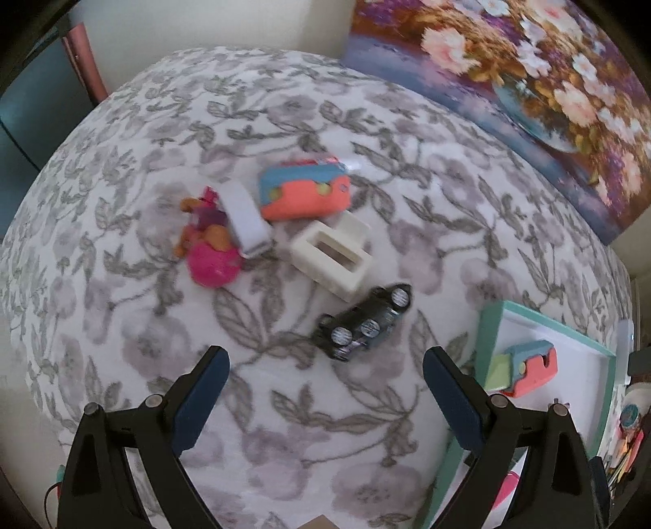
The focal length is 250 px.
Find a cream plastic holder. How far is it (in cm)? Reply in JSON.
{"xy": [332, 254], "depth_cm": 17.2}
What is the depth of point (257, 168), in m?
0.20
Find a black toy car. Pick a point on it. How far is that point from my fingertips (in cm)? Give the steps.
Where the fingertips would meet: at (323, 344), depth ≈ 13.1 cm
Black toy car: at (364, 322), depth ≈ 14.6 cm
Forward = object depth - fingertip depth = 14.6 - 13.1 = 1.5 cm
Right of the fingertips ≈ 2.4 cm
Down from the fingertips ≈ -1.0 cm
Distance = sqrt(forward^2 + right^2 + down^2) = sqrt(1.5^2 + 2.4^2 + (-1.0)^2) = 3.0 cm
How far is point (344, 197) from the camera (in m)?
0.18
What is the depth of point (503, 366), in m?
0.15
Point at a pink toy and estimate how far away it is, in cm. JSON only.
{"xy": [212, 244], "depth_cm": 15.0}
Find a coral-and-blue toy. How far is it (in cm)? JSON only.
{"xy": [305, 189], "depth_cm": 17.8}
